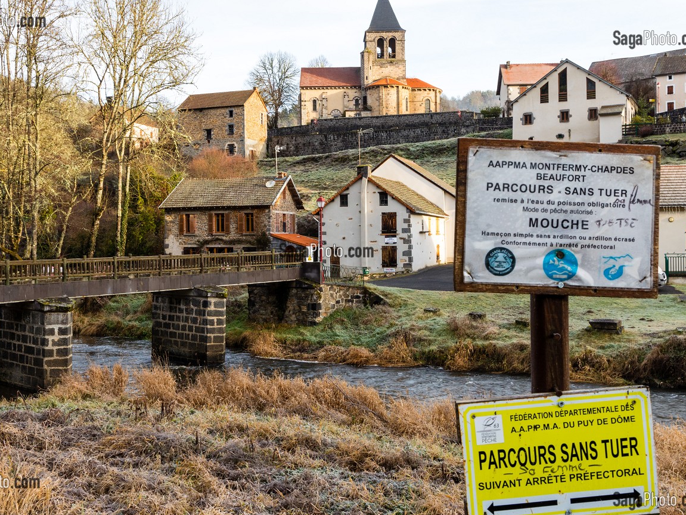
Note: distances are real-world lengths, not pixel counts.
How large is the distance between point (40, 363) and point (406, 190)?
26.9 meters

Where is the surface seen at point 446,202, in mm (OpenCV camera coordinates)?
(7123, -3814, 45950)

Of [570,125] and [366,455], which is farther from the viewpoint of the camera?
[570,125]

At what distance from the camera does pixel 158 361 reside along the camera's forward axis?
24.2 metres

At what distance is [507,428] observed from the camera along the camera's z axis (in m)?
3.81

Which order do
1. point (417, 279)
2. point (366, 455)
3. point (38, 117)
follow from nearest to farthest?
1. point (366, 455)
2. point (38, 117)
3. point (417, 279)

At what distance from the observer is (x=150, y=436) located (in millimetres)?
9897

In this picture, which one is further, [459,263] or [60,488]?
[60,488]

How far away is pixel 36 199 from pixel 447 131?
52958 millimetres

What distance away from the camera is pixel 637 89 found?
7831 cm

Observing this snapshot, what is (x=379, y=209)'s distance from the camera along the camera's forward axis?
128 ft

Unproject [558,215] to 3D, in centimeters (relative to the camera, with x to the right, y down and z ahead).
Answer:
(130, -25, 404)

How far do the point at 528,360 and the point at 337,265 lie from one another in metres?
15.1

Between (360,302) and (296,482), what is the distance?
76.0 feet

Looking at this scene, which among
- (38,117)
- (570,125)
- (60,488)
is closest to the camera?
(60,488)

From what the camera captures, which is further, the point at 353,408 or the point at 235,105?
the point at 235,105

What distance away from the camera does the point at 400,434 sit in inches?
471

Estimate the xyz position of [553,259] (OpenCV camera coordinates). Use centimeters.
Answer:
(127, 1, 404)

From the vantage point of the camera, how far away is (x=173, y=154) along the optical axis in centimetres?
5239

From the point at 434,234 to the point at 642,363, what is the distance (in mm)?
22518

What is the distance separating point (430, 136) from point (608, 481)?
71479 mm

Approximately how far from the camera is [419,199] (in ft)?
139

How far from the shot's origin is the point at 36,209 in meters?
27.9
